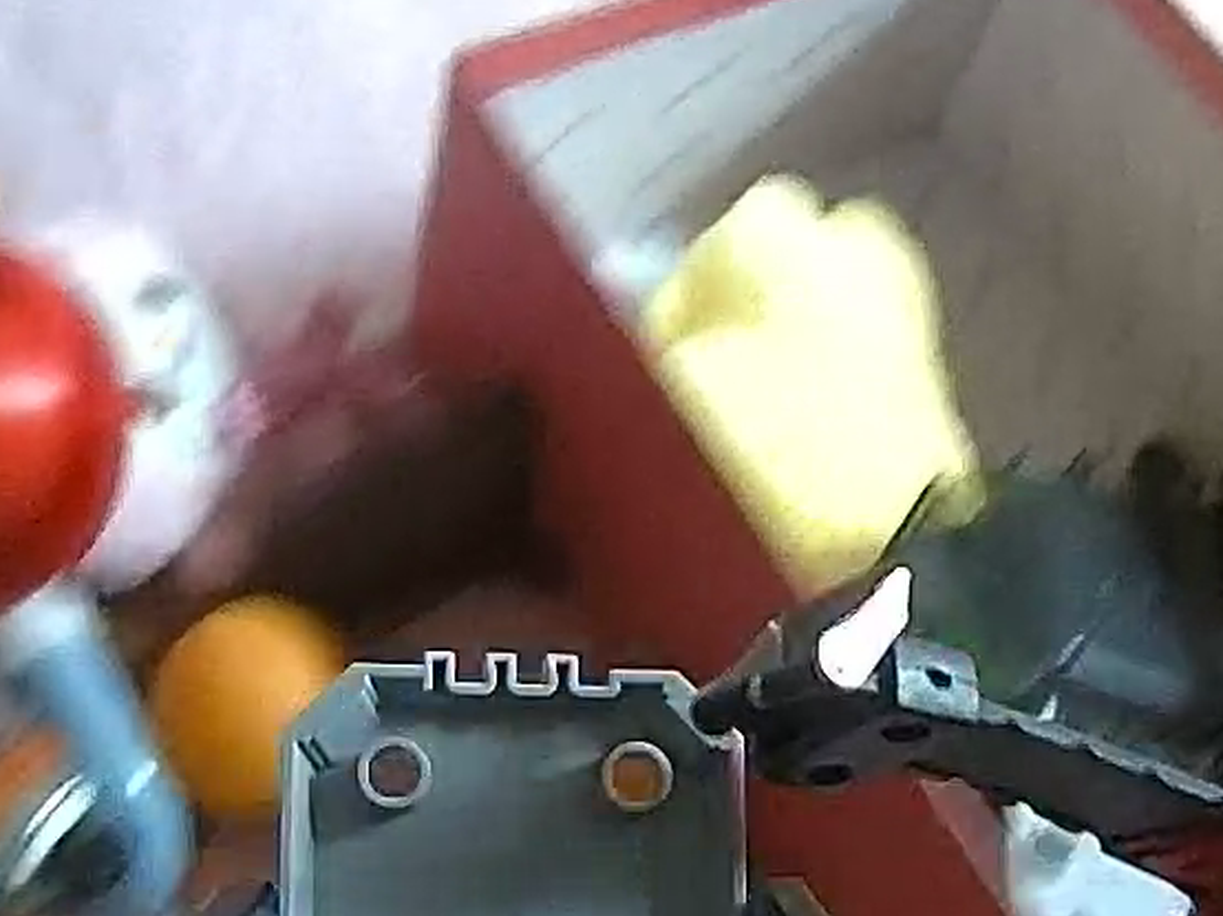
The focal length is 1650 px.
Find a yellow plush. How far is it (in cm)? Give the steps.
Location: (798, 323)
Opposite edges: (719, 216), (915, 497)
Span in the image = √((915 - 719)² + (497 - 216)²) = 343 px
Real span ≈ 7.5 cm
Distance = focal length · real span / span in the image = 1650 · 7.5 / 343 = 36.1 cm
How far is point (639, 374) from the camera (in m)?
0.28
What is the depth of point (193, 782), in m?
0.30
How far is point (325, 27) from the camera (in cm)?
42.1
